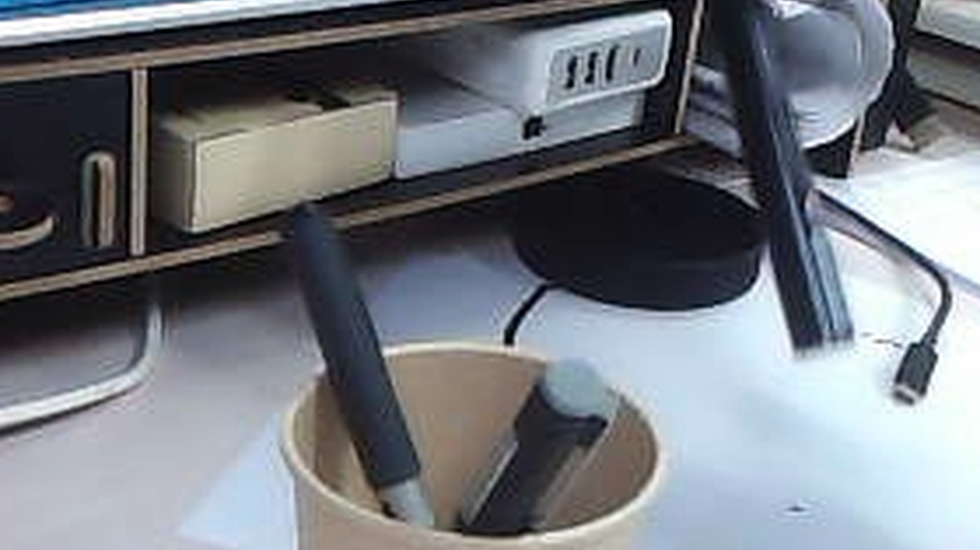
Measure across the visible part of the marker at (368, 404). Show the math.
True size ≈ 6.2 cm
Endpoints: (302, 205), (407, 520)
Apparent size = √((407 − 302)² + (520 − 205)²) = 332 px
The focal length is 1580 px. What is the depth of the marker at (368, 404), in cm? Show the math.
Distance = focal length × true size ÷ apparent size = 1580 × 6.2 ÷ 332 = 29.5 cm
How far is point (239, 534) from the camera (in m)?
0.42
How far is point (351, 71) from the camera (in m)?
0.55
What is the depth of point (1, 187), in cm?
43.4
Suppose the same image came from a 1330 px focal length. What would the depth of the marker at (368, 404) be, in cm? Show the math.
Distance = focal length × true size ÷ apparent size = 1330 × 6.2 ÷ 332 = 24.8 cm
